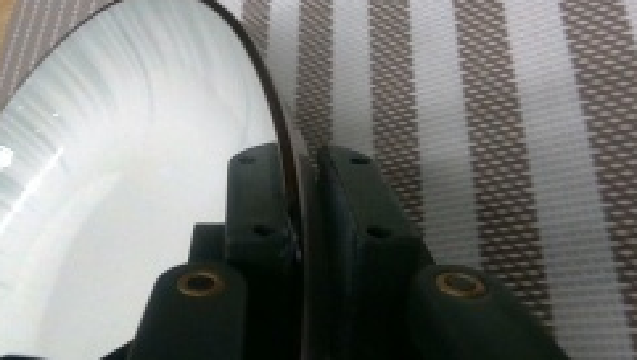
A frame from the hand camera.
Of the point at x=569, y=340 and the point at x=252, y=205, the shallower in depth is the point at x=252, y=205.
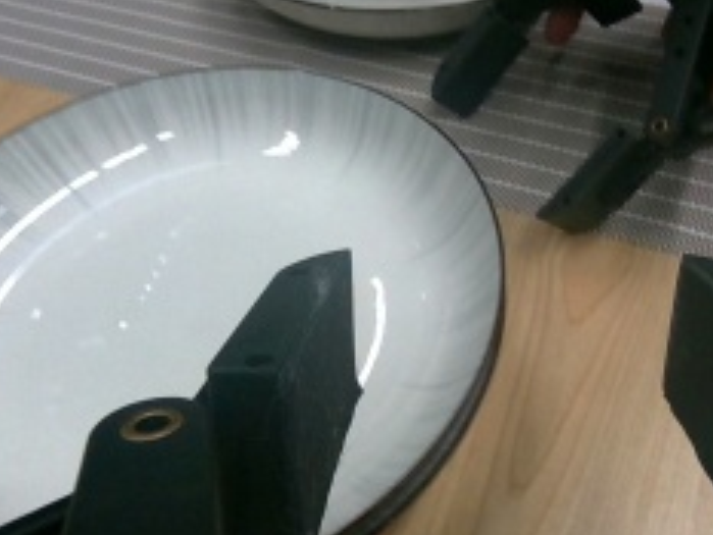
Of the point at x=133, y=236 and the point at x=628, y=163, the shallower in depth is the point at x=628, y=163.
